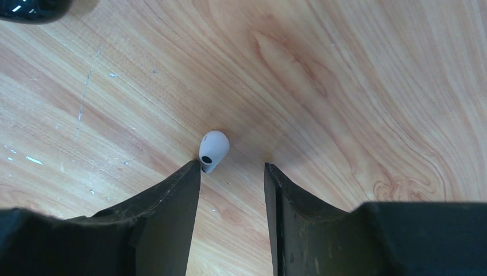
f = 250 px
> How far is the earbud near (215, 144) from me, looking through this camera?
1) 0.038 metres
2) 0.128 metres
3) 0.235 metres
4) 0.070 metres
2
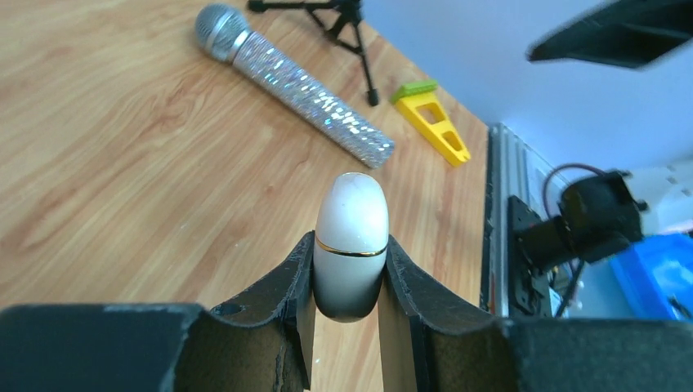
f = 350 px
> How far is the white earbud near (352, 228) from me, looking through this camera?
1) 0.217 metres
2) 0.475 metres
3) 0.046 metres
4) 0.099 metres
4
